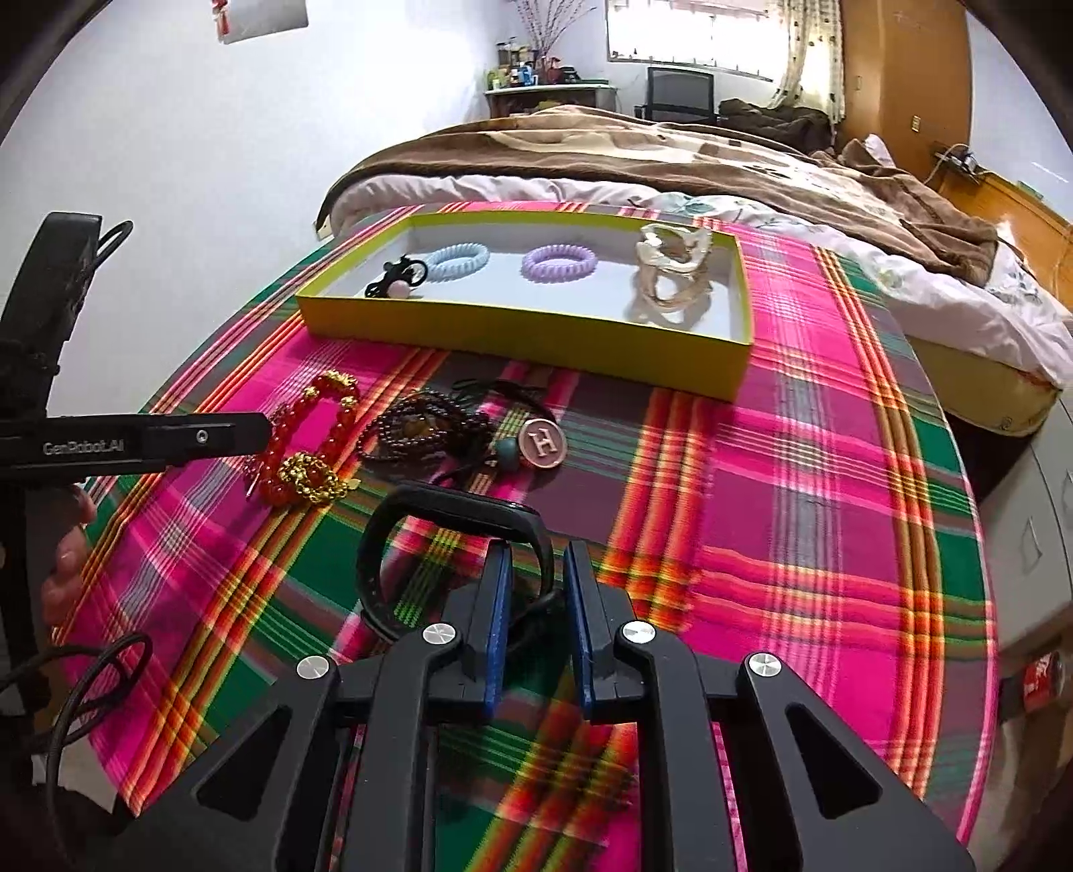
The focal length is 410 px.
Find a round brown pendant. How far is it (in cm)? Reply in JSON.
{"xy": [542, 440], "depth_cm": 16.3}
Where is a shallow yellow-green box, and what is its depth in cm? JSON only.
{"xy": [594, 325], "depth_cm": 17.6}
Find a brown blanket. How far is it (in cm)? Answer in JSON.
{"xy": [605, 137], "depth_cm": 85.5}
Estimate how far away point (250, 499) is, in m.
0.17
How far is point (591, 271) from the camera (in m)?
0.27
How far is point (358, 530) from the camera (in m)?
0.15
